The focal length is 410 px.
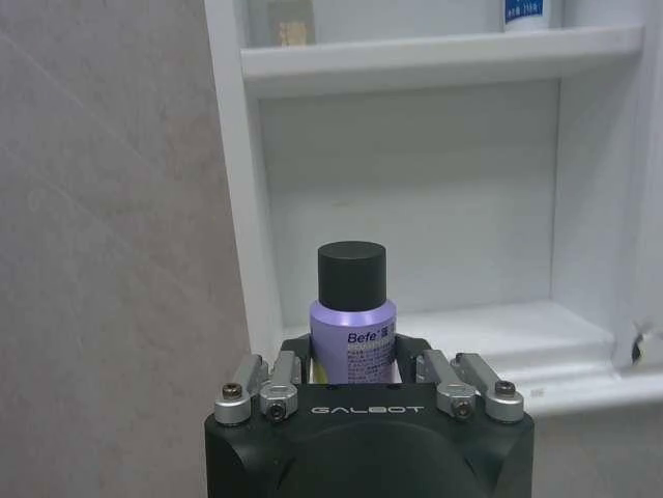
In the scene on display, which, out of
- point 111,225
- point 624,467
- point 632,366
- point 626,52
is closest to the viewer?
point 626,52

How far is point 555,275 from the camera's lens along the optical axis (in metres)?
0.374

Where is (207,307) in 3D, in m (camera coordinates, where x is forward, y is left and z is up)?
(0.365, 0.112, -0.048)

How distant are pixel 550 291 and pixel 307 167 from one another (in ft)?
0.838

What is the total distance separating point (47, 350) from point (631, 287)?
47.7cm

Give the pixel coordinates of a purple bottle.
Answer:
[352,317]

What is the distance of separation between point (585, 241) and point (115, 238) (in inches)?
15.47

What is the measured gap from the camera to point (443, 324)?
0.357 meters

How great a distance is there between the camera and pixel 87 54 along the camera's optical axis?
315mm

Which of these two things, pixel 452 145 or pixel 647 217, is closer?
pixel 647 217

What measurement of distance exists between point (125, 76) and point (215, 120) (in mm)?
77

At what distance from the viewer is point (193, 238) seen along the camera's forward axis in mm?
352

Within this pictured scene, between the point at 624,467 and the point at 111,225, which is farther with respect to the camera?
the point at 624,467

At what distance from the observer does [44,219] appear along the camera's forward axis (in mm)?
339

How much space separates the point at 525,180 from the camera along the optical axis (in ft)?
1.183

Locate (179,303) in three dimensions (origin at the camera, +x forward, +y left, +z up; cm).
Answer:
(36.2, 13.7, -4.4)

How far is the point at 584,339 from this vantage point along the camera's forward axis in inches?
12.31

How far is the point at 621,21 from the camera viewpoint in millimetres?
268
